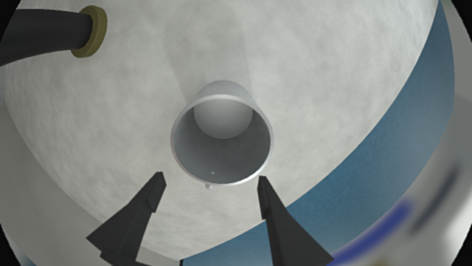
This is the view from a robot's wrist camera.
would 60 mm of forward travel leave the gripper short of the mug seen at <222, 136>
Yes.

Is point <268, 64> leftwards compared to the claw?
No.

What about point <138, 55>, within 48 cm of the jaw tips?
Yes.

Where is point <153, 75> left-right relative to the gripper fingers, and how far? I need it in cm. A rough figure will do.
My estimate is 10 cm to the left.

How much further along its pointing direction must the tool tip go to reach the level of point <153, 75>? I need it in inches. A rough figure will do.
5 in along the approach axis.

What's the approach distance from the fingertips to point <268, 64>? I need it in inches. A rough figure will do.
Estimated 5 in.

